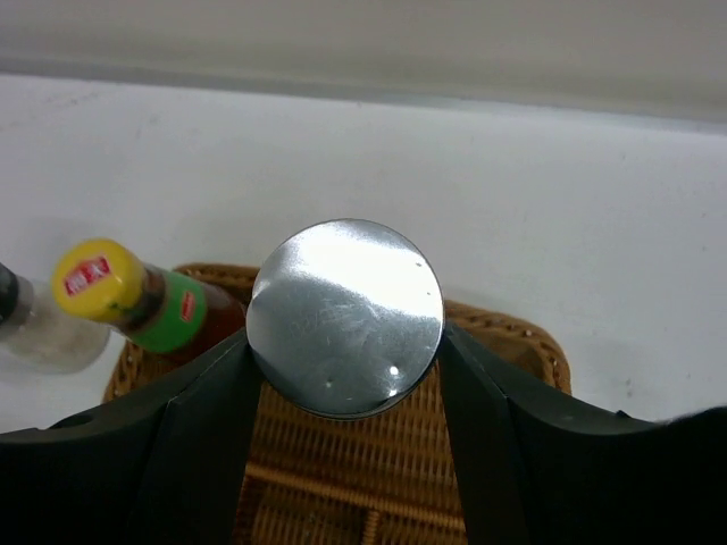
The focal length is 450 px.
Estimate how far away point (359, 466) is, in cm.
31.3
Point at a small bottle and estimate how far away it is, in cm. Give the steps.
Position in the image: (173, 315)
Opposite edges: (130, 340), (162, 269)
Apparent size = √((162 - 130)² + (340 - 269)²) = 78 px
Actual size ≈ 3.5 cm
Distance from the camera = focal length · actual size / apparent size = 450 · 3.5 / 78 = 20.2 cm
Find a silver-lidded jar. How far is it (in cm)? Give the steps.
Position in the image: (347, 309)
Opposite edges: (314, 412), (377, 223)
Apparent size = √((377 - 314)² + (412 - 223)²) = 199 px
Actual size ≈ 5.8 cm
Distance from the camera = focal length · actual size / apparent size = 450 · 5.8 / 199 = 13.1 cm
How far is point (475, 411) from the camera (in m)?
0.102
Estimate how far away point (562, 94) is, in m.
0.431
